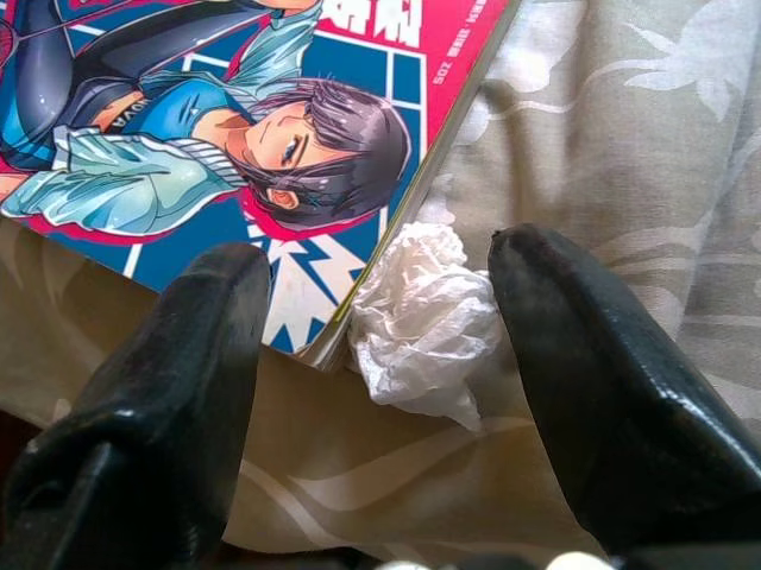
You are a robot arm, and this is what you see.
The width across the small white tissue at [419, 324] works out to 3.4 cm.
